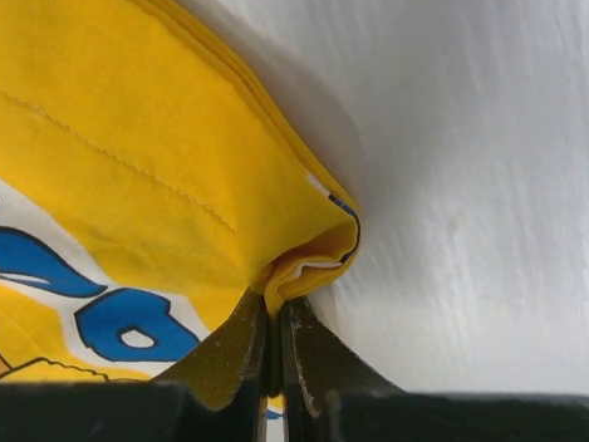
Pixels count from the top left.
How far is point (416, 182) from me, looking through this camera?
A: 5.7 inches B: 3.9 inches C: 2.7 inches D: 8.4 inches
B: 3.9 inches
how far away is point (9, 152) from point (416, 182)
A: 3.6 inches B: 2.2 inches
A: 3.6 inches
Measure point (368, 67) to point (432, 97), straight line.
0.5 inches.
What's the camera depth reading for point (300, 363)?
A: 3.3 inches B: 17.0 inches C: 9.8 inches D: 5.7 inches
A: 3.3 inches
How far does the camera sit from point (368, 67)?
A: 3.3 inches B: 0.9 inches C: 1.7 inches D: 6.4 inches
A: 3.3 inches
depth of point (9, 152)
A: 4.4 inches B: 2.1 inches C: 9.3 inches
A: 4.4 inches
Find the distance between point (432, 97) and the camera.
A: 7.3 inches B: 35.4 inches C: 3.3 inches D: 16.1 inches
C: 3.3 inches
